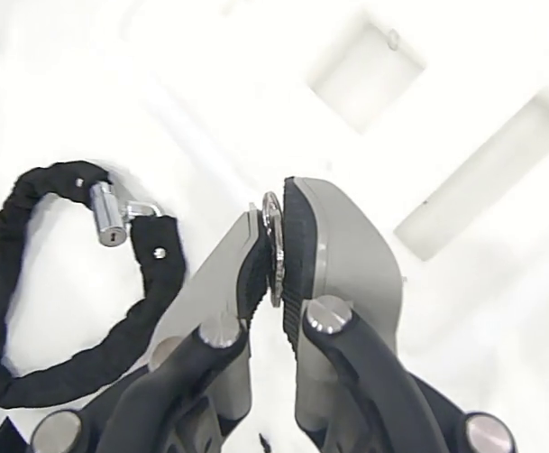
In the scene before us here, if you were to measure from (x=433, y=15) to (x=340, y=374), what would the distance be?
0.203 meters

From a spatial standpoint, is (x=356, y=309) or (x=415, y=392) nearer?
(x=415, y=392)

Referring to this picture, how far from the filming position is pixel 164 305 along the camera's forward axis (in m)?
0.304

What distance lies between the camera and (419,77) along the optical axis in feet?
0.719

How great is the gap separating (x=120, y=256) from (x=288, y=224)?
251mm

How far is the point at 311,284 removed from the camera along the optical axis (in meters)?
0.101

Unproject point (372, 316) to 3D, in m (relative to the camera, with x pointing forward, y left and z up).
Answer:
(0.099, -0.021, -0.021)

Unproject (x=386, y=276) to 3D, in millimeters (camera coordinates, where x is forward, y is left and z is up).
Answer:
(100, -25, -12)

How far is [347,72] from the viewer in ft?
0.772

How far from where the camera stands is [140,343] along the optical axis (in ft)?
1.019

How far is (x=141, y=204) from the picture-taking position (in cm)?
31.4

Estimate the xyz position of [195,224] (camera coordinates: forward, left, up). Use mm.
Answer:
(311, 60, 1)

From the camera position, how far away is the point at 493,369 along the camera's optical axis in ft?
0.787

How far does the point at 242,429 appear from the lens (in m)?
0.303

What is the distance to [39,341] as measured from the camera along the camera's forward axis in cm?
37.2

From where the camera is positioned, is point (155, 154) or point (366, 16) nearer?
point (366, 16)

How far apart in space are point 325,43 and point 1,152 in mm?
310

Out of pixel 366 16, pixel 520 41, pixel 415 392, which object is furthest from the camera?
pixel 366 16

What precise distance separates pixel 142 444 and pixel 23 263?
0.367 m

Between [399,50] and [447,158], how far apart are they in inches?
2.48

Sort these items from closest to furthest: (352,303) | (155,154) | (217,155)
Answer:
(352,303) → (217,155) → (155,154)

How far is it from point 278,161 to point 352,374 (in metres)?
0.181
